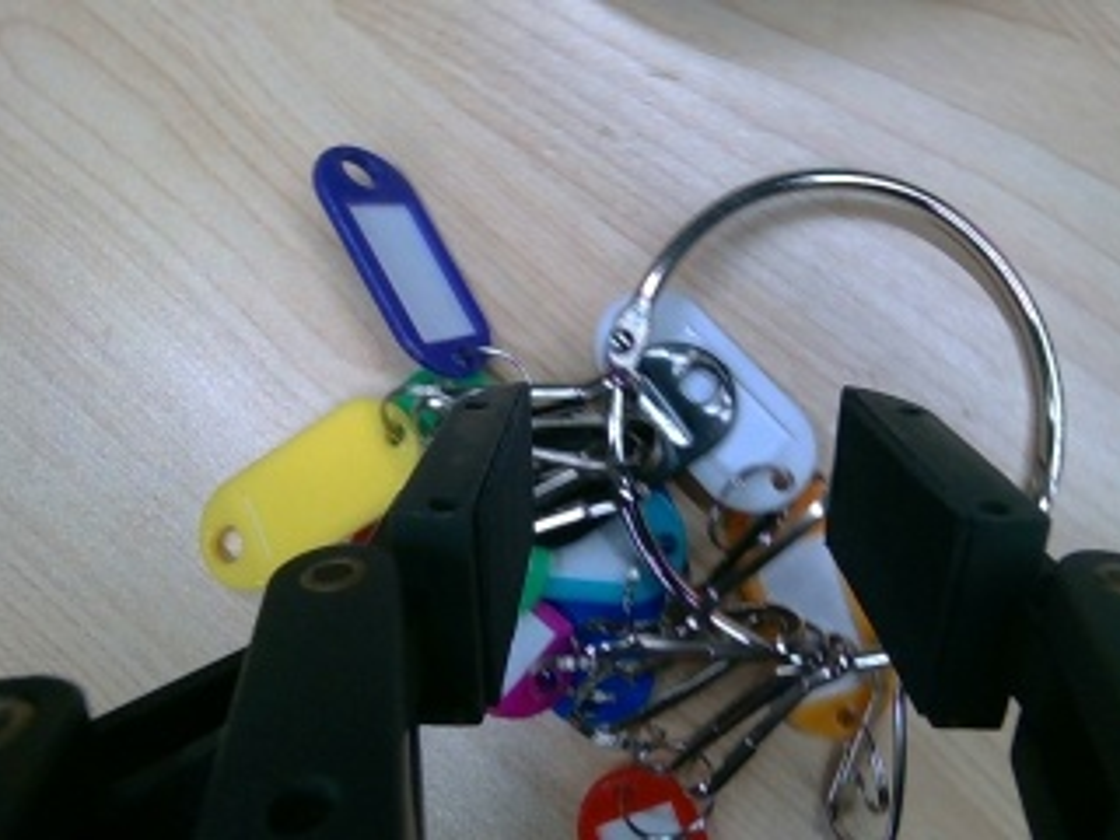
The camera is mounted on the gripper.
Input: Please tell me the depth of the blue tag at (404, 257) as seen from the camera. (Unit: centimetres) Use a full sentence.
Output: Relative to the camera, the blue tag at (404, 257) sits at a depth of 13.6 cm.
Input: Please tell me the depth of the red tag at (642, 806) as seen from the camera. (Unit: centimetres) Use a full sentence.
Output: Relative to the camera, the red tag at (642, 806) sits at a depth of 13.5 cm.
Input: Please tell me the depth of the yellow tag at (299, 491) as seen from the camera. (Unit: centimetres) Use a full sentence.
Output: Relative to the camera, the yellow tag at (299, 491) sits at a depth of 13.6 cm.
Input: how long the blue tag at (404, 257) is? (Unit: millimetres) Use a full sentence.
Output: Along its longest axis, the blue tag at (404, 257) measures 47 mm.
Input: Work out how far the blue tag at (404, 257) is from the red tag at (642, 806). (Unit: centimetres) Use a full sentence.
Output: The real-world distance between the blue tag at (404, 257) and the red tag at (642, 806) is approximately 10.7 cm.
